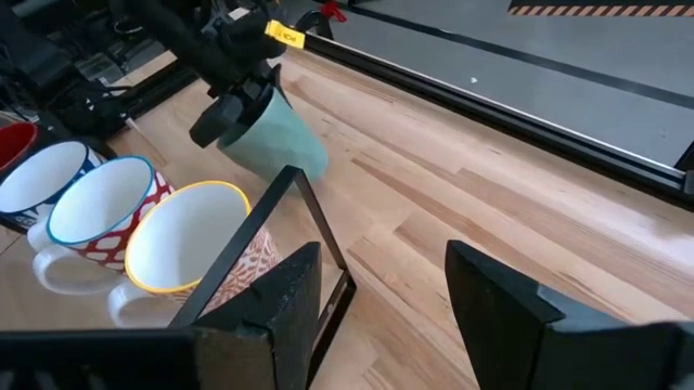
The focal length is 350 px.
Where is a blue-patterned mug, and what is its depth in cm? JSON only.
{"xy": [35, 185], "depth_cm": 30.8}
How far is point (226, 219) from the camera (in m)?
0.23
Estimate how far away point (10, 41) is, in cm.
45.5
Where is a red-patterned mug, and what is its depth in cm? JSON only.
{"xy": [100, 210], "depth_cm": 27.0}
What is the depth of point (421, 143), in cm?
44.0
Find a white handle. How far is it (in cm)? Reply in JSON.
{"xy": [68, 274], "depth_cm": 26.6}
